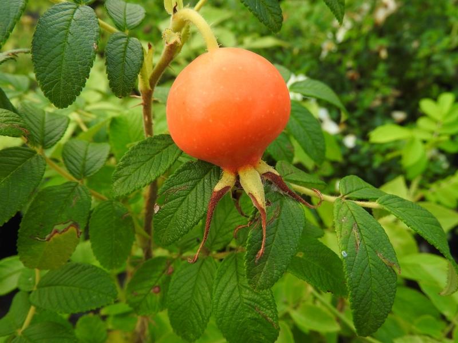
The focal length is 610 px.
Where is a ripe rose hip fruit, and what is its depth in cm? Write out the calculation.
Pixel: (230, 122)
Endpoints: (218, 50), (256, 259)
Apparent span = √((256 − 218)² + (259 − 50)²) = 212 px
Physical span ≈ 4.3 cm
Depth = focal length × physical span / apparent span = 610 × 4.3 / 212 = 12.4 cm
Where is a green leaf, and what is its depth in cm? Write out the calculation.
Pixel: (366, 265)
Endpoints: (353, 202), (377, 328)
Apparent span = √((377 − 353)² + (328 − 202)²) = 128 px
Physical span ≈ 2.7 cm
Depth = focal length × physical span / apparent span = 610 × 2.7 / 128 = 12.9 cm
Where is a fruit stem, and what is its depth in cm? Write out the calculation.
Pixel: (198, 24)
Endpoints: (176, 12), (218, 46)
Apparent span = √((218 − 176)² + (46 − 12)²) = 54 px
Physical span ≈ 1.2 cm
Depth = focal length × physical span / apparent span = 610 × 1.2 / 54 = 13.6 cm
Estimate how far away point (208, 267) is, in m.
0.15
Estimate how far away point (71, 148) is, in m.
0.17
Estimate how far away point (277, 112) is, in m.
0.12
